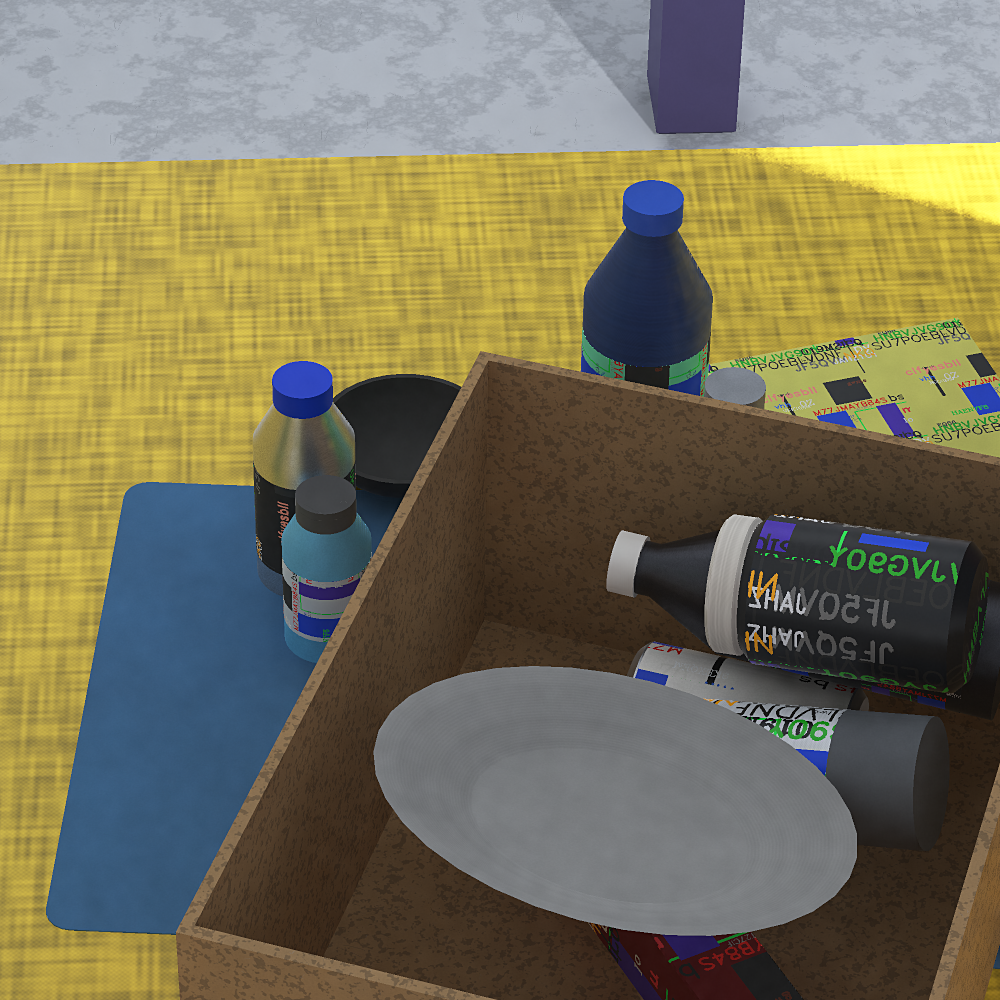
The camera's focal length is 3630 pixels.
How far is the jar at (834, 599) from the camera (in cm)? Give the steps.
Real span ≈ 12.6 cm
Edges: (707, 582), (984, 620)
Span in the image = sqrt((984 - 707)^2 + (620 - 582)^2) = 280 px
Distance from the camera = focal length * real span / span in the image = 3630 * 12.6 / 280 = 163.3 cm
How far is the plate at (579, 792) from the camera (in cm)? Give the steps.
Real span ≈ 20.9 cm
Edges: (374, 747), (856, 854)
Span in the image = sqrt((856 - 374)^2 + (854 - 747)^2) = 494 px
Distance from the camera = focal length * real span / span in the image = 3630 * 20.9 / 494 = 153.6 cm
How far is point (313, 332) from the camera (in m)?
2.03
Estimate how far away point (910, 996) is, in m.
1.65
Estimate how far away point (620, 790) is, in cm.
157.2
